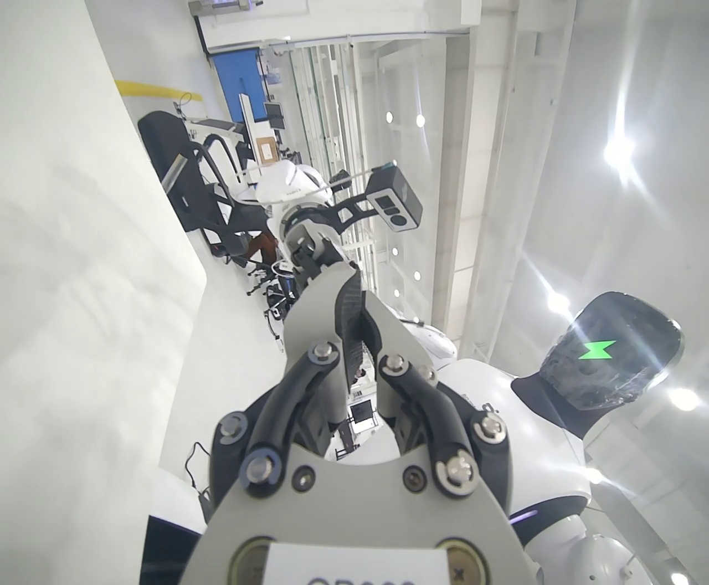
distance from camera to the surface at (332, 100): 5.2 m
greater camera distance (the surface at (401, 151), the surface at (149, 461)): the surface at (401, 151)
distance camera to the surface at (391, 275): 6.7 m
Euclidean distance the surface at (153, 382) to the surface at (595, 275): 4.0 m
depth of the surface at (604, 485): 3.5 m
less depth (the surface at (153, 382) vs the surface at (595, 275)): the surface at (153, 382)
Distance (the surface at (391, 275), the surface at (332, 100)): 4.0 m
